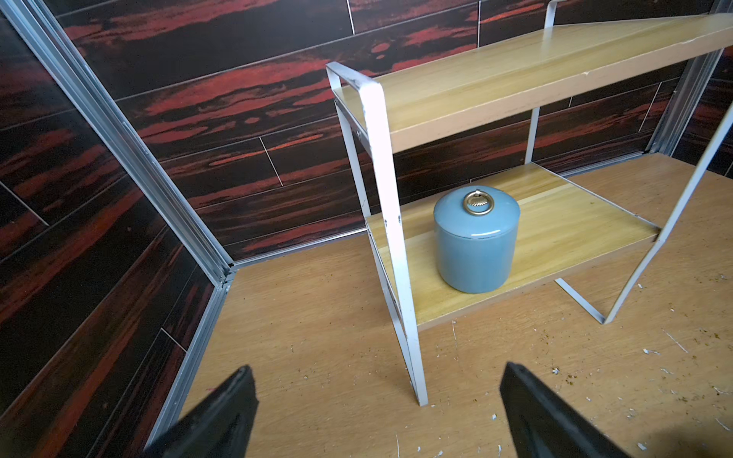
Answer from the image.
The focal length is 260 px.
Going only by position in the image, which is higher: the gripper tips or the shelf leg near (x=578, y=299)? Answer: In the image, the shelf leg near (x=578, y=299) appears higher than the gripper tips.
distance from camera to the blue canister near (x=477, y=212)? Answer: I'd say 21.2cm.
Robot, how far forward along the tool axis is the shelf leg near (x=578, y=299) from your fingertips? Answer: 25.0cm forward.
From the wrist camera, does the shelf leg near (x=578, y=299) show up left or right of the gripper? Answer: Easy: right.
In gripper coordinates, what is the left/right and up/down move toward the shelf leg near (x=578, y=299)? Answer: Move 31.6cm right and 18.1cm down.
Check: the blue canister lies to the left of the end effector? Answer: no
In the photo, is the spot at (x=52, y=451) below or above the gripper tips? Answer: In the photo, the spot at (x=52, y=451) is below the gripper tips.
